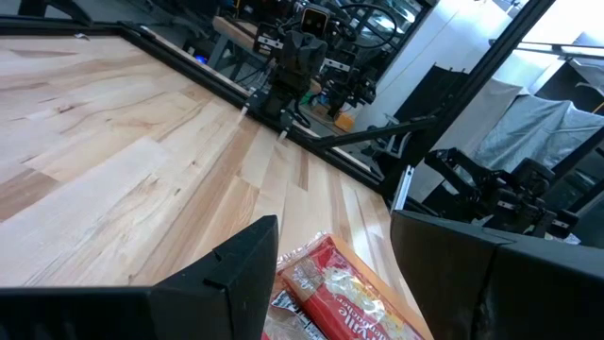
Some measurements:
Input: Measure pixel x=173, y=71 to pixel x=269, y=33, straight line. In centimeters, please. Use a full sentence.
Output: The estimated distance from pixel x=269, y=33 to pixel x=173, y=71 is 24.4 cm.
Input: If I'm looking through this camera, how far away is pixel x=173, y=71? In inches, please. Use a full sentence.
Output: The distance from the camera to pixel x=173, y=71 is 25.6 in.
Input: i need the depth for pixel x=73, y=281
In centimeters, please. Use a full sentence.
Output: Pixel x=73, y=281 lies at roughly 20.4 cm from the camera.
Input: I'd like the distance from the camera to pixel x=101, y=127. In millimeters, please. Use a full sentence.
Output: Looking through the camera, pixel x=101, y=127 is about 356 mm away.
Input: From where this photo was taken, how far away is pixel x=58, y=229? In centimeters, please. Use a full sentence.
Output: The depth of pixel x=58, y=229 is 22.8 cm.
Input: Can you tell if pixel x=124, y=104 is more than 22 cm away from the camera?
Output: Yes.
